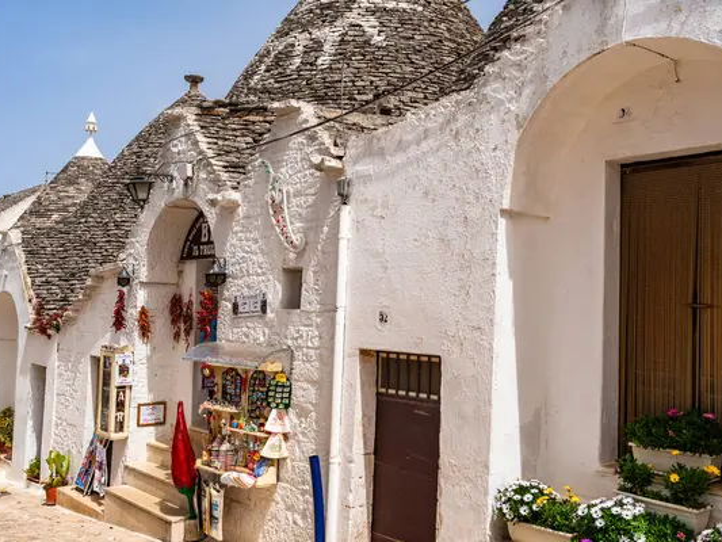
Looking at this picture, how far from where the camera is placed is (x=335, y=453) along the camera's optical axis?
781cm

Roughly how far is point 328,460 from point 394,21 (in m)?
8.16

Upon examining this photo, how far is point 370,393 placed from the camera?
780cm

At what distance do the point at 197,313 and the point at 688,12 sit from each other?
8.49 m

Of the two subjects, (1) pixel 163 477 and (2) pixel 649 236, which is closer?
(2) pixel 649 236

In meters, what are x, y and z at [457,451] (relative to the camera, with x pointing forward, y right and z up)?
(6.54, 0.78, -1.46)

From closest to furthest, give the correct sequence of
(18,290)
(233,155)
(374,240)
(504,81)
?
1. (504,81)
2. (374,240)
3. (233,155)
4. (18,290)

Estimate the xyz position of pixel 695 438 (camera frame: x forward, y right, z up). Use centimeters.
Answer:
(544, 225, -113)

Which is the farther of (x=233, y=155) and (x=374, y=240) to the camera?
(x=233, y=155)

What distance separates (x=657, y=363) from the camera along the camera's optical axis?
6046 millimetres

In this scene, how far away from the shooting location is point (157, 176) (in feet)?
38.3

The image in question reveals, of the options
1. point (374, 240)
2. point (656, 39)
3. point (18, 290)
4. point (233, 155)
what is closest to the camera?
point (656, 39)

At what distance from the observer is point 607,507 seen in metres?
5.45

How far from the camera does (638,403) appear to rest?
615 centimetres

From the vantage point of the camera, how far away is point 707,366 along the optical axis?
18.6 ft

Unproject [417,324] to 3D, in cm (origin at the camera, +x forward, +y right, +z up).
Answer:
(703, 49, -46)

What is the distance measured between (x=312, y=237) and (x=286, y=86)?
507cm

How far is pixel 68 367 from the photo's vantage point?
13804mm

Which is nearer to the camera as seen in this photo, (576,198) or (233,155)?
(576,198)

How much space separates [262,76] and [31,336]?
6.49 meters

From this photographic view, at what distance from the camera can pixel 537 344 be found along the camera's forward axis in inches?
257

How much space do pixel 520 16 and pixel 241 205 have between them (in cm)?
387

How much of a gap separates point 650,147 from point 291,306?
14.5 feet
